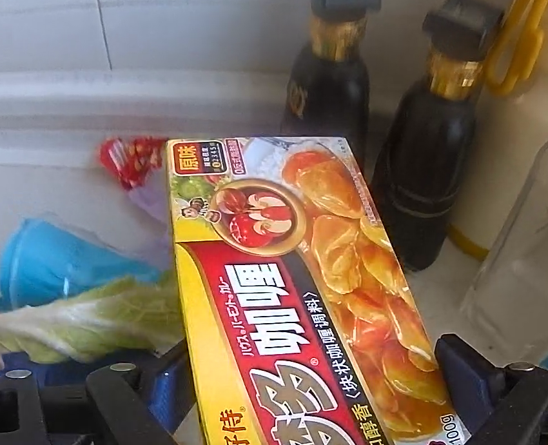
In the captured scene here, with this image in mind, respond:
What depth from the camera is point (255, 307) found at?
119 millimetres

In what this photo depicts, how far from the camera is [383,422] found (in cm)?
10.4

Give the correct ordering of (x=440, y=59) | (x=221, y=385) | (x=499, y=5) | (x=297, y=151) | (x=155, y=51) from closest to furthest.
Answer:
(x=221, y=385) < (x=297, y=151) < (x=440, y=59) < (x=499, y=5) < (x=155, y=51)

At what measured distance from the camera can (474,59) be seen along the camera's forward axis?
0.18 meters

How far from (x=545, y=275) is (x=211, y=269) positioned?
0.17m

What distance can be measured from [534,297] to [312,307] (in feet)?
0.52

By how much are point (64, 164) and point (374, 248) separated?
10.35 inches

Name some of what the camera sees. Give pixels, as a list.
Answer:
- clear glass (547, 246)

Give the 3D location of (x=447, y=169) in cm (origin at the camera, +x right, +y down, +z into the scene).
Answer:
(8.0, -2.5, 21.2)

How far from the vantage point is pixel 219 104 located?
0.29 metres

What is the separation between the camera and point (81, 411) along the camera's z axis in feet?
0.27

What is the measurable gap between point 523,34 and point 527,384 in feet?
0.48

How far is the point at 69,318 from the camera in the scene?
150 mm

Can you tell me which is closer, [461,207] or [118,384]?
[118,384]

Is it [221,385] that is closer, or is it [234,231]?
[221,385]

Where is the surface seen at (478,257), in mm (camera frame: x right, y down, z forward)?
(121, 21, 269)

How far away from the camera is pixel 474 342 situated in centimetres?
24.2

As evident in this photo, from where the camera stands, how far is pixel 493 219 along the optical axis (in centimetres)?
23.7
